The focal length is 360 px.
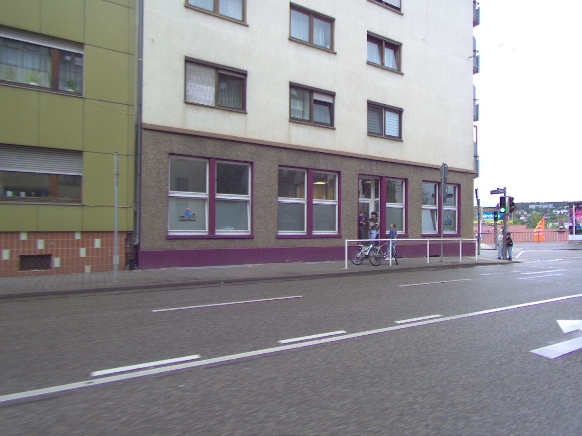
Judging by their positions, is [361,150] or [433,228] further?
[433,228]

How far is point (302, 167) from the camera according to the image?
14.5m

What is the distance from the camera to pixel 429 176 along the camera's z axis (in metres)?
18.0

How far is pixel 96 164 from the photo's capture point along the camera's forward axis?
35.4 feet

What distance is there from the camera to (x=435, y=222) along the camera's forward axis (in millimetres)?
18582

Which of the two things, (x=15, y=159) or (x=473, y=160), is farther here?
(x=473, y=160)

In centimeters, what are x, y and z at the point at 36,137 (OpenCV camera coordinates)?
(-700, -214, 1002)

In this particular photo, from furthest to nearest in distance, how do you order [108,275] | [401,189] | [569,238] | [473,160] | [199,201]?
[569,238], [473,160], [401,189], [199,201], [108,275]

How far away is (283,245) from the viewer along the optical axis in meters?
13.8

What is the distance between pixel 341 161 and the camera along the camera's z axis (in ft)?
50.1

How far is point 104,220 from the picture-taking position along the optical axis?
1085 centimetres

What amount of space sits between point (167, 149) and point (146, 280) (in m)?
4.47

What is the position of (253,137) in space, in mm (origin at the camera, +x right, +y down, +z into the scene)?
(-1354, -2829, 13131)

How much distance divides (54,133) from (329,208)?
9891 millimetres

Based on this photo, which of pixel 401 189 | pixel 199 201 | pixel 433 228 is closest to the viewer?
pixel 199 201

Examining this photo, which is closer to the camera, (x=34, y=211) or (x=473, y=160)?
(x=34, y=211)

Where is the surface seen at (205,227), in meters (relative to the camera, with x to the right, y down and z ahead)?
(-2.97, 0.32, 12.57)

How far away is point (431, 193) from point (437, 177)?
10.9 feet

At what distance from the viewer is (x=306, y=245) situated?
47.1ft

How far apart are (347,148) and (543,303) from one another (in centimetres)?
1013

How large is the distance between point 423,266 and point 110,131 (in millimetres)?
11911

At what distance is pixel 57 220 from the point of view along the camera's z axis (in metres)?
10.3

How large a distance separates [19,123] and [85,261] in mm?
3982
